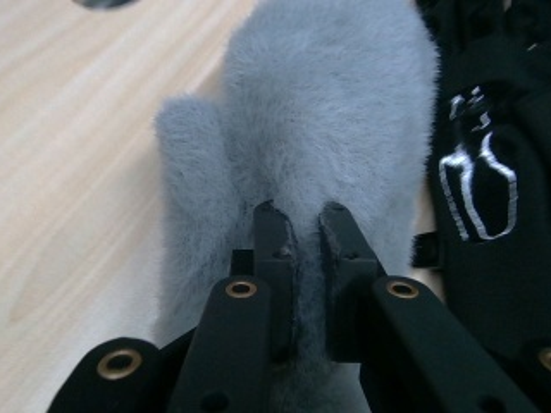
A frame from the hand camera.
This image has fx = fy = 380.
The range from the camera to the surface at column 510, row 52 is 17.1 cm.
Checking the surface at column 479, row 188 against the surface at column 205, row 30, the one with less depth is the surface at column 479, row 188.
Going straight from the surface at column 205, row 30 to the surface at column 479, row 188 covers 15.0 cm.
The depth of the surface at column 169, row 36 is 19.0 cm.
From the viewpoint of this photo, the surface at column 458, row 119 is 15.8 cm away.
